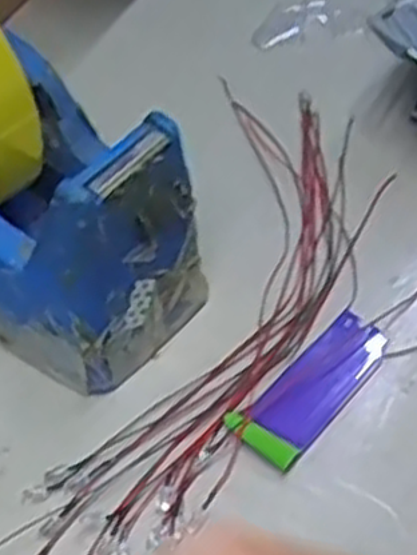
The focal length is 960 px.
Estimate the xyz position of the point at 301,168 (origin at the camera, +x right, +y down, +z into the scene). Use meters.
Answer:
(0.043, -0.049, 0.454)

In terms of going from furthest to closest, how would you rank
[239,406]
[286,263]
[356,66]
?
[356,66] → [286,263] → [239,406]

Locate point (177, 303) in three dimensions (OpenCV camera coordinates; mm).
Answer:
(-13, 11, 386)

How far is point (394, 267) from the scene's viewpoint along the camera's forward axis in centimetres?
41.8

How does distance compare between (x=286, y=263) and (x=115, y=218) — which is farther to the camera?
(x=286, y=263)

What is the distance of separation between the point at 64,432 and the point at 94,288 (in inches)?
2.40

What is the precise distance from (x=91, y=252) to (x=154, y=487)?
89mm

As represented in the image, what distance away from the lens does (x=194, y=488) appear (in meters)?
0.35

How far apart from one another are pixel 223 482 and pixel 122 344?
0.07 m

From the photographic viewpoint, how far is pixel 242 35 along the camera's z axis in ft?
1.70

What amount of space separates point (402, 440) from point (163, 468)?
0.09 meters

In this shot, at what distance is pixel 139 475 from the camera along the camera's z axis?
1.144ft

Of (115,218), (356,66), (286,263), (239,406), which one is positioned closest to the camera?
(115,218)

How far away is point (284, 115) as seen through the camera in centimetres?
48.1

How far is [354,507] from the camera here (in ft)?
1.13

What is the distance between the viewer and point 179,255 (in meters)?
0.37

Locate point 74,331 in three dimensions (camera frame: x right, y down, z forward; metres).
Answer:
(-0.049, 0.020, 0.350)

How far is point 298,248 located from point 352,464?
111 millimetres

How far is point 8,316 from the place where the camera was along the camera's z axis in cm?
37.3

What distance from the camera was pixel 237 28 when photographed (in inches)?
20.53

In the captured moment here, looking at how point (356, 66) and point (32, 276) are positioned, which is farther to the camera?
point (356, 66)

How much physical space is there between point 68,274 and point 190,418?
0.250 ft
